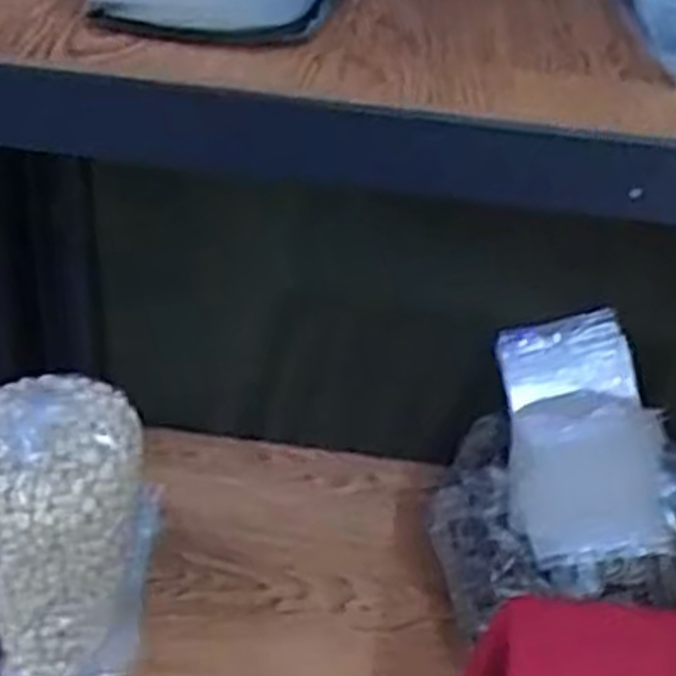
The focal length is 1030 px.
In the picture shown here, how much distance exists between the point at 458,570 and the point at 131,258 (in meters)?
0.434

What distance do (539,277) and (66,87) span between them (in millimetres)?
509

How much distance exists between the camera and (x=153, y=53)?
1.979 feet

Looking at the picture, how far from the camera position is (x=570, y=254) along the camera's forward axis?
0.908 m

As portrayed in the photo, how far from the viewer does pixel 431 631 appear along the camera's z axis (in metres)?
0.901

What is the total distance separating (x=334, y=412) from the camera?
112.1cm

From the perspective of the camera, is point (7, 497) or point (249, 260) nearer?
point (7, 497)

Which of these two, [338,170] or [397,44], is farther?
[397,44]

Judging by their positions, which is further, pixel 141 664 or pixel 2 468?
pixel 141 664

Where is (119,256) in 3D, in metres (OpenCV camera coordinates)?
(-0.214, -0.080, 1.015)

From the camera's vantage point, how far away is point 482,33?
2.168 ft

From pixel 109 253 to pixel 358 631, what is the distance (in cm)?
42.9

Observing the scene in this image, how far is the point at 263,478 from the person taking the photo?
1.036 m

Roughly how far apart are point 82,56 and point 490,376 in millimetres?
600

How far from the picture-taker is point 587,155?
0.543 meters

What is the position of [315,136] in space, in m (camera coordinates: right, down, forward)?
(-0.012, -0.108, 0.545)

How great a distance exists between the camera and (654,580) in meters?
0.819

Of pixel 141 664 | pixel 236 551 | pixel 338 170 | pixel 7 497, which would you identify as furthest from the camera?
pixel 236 551

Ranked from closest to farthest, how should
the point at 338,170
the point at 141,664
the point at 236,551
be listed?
1. the point at 338,170
2. the point at 141,664
3. the point at 236,551

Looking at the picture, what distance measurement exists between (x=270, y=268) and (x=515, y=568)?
14.48 inches

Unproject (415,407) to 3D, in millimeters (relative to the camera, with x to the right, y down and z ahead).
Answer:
(83, 73, 1099)

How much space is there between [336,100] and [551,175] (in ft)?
0.405

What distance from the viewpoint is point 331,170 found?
1.836 feet
